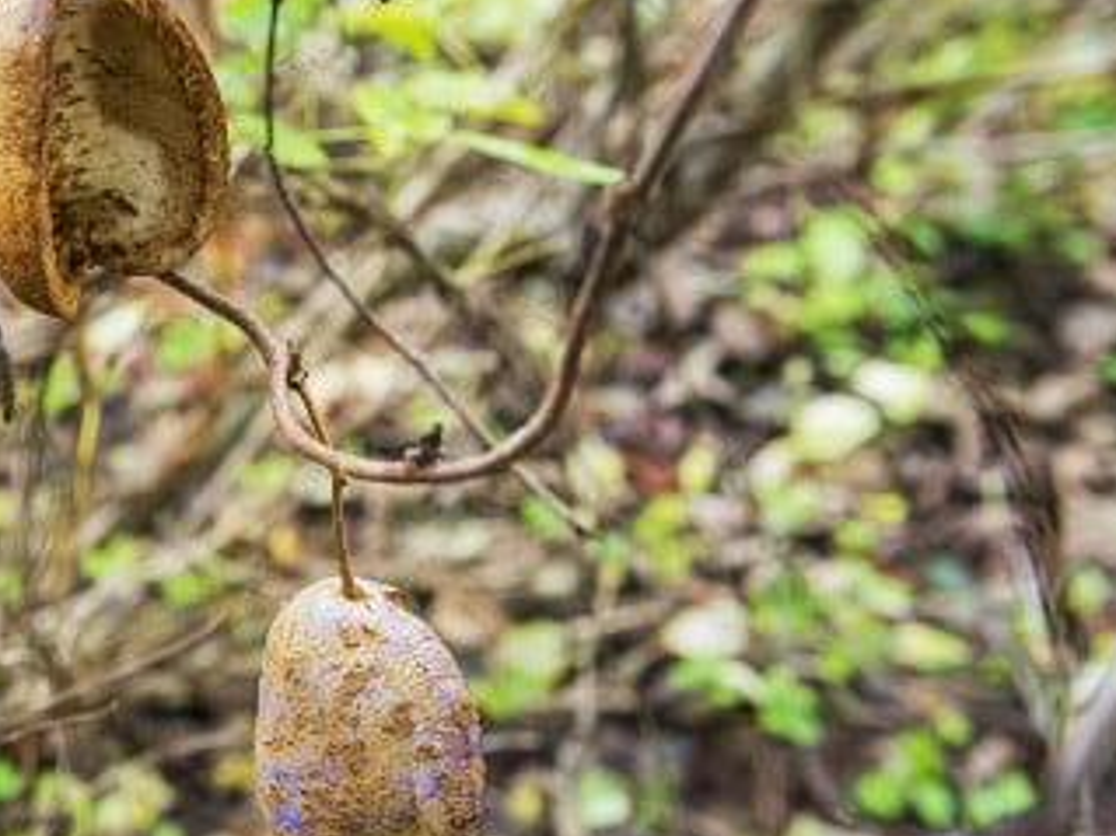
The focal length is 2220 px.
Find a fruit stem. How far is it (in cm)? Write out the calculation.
Position in the image: (334, 480)
Opposite edges: (295, 351), (355, 596)
Span in the image = √((355 - 295)² + (596 - 351)²) = 252 px
Actual span ≈ 4.8 cm
Depth = focal length × actual span / span in the image = 2220 × 4.8 / 252 = 42.3 cm
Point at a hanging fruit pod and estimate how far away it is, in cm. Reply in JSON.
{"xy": [89, 127], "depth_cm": 43.8}
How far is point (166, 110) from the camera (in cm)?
43.5
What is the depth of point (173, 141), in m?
0.440
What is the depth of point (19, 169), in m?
0.397
